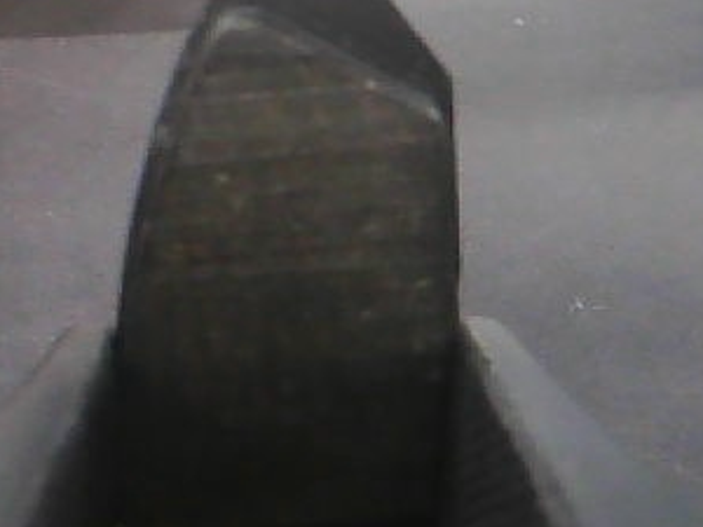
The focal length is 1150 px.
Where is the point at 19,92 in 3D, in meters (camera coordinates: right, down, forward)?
(-0.234, -0.119, 0.797)

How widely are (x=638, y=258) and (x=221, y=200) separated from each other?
1.921 ft

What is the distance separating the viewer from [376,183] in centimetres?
11.0

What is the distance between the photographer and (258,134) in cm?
10.8

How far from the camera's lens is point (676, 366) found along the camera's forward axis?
58.5 cm

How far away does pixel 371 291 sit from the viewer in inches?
4.38

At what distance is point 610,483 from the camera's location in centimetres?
9.0

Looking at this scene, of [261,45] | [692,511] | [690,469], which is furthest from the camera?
[690,469]

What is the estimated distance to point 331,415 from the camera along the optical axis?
0.114 meters

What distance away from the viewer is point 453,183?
4.41 inches

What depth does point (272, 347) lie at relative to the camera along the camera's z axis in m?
0.111

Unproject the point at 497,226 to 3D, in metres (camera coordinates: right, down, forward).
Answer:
(0.085, -0.022, 0.684)

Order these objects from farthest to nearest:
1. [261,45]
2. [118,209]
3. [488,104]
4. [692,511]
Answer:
[488,104], [118,209], [261,45], [692,511]

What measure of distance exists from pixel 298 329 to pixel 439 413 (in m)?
0.016

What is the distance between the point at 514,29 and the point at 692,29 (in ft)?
0.511

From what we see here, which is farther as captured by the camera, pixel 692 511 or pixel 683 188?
pixel 683 188

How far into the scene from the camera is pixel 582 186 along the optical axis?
0.736 m

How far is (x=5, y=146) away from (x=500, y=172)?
318 millimetres

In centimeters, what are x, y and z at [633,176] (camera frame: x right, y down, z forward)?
(18.0, -5.6, 75.0)

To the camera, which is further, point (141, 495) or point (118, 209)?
point (118, 209)

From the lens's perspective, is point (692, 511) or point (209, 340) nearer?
point (692, 511)

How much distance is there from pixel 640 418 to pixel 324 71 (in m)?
0.469

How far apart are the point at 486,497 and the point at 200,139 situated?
4.0 cm
